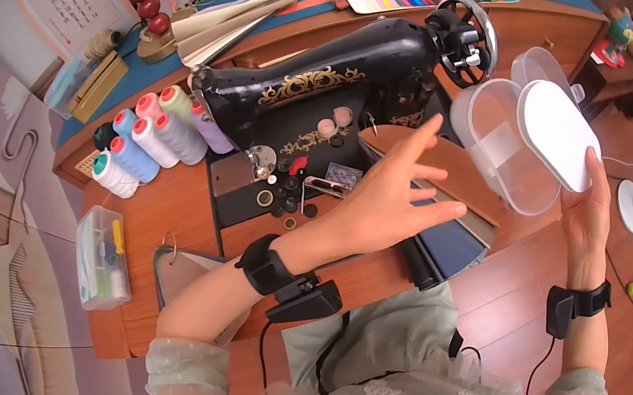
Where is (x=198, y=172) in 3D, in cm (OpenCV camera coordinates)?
(-20.3, -4.3, 45.6)

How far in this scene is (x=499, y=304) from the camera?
969 millimetres

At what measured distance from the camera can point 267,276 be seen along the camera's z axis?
8.60 inches

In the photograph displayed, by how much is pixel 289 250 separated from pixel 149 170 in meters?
0.372

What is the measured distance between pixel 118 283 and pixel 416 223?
0.471m

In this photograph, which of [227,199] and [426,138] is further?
[227,199]

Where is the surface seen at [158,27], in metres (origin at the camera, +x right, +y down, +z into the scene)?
(-0.331, -0.342, 0.431)

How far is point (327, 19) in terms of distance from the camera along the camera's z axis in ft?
1.336

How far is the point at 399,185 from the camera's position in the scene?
0.683ft

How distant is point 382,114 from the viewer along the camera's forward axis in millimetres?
375

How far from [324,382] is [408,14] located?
0.641 meters

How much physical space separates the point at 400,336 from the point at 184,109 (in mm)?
545

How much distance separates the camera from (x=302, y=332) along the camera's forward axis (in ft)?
1.849

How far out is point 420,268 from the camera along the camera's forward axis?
1.000 ft

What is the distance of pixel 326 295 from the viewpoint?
0.234 m

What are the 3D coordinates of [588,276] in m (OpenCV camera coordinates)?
(0.293, 0.085, 0.191)

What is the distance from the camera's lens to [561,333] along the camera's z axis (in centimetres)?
20.6

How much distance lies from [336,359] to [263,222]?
0.961ft

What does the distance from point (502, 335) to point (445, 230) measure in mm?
957
